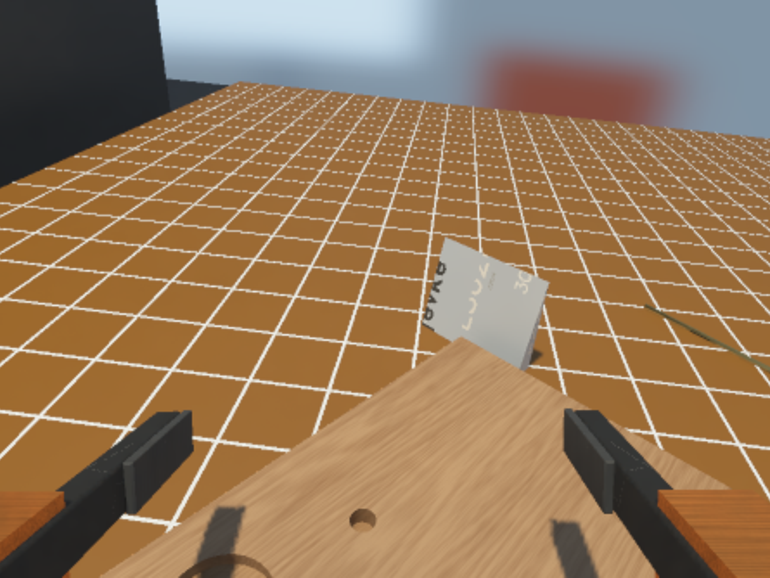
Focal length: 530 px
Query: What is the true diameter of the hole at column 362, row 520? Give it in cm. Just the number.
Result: 0.9
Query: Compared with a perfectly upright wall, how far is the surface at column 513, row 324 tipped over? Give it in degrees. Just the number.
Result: 13
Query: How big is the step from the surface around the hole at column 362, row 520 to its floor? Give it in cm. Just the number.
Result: 0.8
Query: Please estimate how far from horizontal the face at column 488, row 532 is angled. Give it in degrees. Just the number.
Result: 0
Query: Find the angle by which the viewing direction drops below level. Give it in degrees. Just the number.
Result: 31
